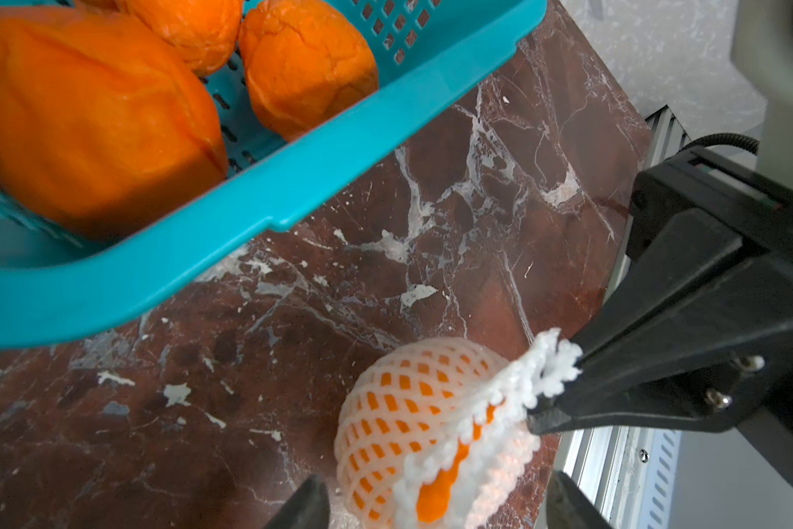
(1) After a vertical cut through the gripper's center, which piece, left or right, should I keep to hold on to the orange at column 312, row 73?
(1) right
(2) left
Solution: 2
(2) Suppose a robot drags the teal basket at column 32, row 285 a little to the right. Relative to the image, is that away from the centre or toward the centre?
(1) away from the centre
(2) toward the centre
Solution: 2
